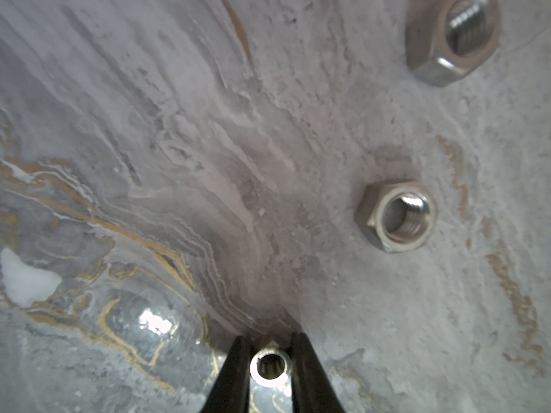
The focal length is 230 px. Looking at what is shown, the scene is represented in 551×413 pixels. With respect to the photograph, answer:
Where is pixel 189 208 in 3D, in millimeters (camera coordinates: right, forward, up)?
(-32, 85, -1)

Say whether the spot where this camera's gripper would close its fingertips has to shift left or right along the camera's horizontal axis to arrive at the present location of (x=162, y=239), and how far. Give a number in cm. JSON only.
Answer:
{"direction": "left", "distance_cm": 4.0}

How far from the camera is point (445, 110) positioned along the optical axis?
90 millimetres

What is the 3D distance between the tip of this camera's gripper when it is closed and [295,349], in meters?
0.02

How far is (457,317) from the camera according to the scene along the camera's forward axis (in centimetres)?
10.4

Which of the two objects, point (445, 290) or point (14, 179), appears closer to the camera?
point (14, 179)

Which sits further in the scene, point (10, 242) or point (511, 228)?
point (511, 228)

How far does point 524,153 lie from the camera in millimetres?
96

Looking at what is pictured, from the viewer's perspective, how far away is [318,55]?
82 mm

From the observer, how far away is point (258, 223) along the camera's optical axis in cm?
8.8

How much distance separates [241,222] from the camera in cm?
8.7

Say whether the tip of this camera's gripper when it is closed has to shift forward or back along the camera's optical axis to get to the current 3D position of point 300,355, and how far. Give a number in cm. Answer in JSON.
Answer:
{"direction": "back", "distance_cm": 1.7}

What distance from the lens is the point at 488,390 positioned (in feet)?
0.37

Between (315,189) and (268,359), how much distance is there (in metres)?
0.07

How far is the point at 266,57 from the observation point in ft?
0.26

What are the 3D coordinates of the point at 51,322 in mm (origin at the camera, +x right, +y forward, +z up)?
(-85, 85, -41)

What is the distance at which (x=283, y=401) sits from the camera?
0.10 metres

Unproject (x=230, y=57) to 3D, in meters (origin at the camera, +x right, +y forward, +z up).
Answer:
(-0.015, 0.079, 0.047)

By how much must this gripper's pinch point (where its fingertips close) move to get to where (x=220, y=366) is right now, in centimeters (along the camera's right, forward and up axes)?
(-2.1, 0.0, -1.0)

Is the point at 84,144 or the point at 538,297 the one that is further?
the point at 538,297

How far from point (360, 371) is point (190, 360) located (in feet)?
0.24

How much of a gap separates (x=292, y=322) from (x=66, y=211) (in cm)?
9.3

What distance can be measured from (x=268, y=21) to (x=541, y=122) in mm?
112

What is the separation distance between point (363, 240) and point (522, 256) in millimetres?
74

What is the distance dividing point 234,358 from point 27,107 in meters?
0.10
